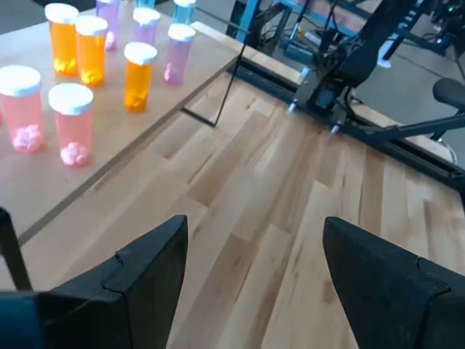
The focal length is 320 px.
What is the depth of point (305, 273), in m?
0.420
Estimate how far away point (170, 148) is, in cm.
50.2
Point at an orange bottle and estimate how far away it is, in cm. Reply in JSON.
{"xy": [67, 66], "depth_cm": 31.0}
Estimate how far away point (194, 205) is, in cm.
44.2
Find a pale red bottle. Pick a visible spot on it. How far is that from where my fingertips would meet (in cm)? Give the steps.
Where the fingertips would meet: pixel (262, 232), depth: about 11.0 cm
Pale red bottle: pixel (71, 96), depth: about 20.8 cm
Forward = object depth - fingertip depth = 20.8 - 11.0 = 9.8 cm
Right of the fingertips: about -11.9 cm
Down from the fingertips: about -7.3 cm
Total distance = sqrt(forward^2 + right^2 + down^2) = sqrt(9.8^2 + (-11.9)^2 + (-7.3)^2) = 17.1 cm
